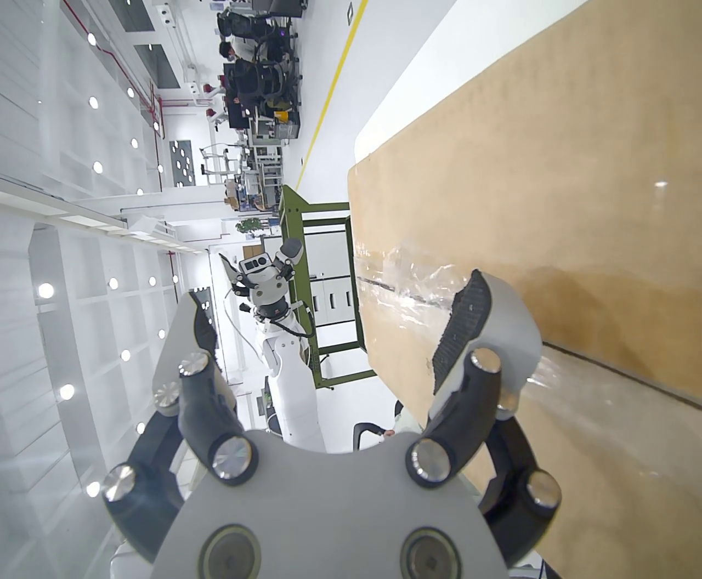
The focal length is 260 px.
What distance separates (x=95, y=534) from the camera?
323.6 centimetres

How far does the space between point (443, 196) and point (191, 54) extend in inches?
273.87

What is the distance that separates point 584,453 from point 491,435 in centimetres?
5.3

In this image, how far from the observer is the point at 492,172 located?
0.113 m

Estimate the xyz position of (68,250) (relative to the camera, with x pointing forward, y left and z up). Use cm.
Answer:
(378.7, 423.3, 42.7)

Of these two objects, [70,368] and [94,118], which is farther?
[94,118]

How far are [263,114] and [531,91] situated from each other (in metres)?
4.616

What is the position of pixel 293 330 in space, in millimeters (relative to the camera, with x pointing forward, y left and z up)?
(513, 97, -103)

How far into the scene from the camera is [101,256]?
14.471 feet

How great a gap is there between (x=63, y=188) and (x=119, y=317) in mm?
2287

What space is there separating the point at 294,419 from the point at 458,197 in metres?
0.514

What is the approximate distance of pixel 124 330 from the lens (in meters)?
4.664

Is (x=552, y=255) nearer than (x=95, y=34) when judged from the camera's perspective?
Yes

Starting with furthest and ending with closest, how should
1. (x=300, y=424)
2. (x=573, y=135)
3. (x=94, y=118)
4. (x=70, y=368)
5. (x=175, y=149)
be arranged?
1. (x=175, y=149)
2. (x=94, y=118)
3. (x=70, y=368)
4. (x=300, y=424)
5. (x=573, y=135)

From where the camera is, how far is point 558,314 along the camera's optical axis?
94mm

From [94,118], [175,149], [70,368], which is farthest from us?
[175,149]

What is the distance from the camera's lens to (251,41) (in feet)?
11.113

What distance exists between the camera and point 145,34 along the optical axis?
14.353 feet

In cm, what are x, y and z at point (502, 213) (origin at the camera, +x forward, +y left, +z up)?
(11.2, -7.1, 2.9)

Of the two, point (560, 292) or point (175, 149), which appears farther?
point (175, 149)

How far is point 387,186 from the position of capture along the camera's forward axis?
20.2cm

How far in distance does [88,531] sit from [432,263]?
5.948 m

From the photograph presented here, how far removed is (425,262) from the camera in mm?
174
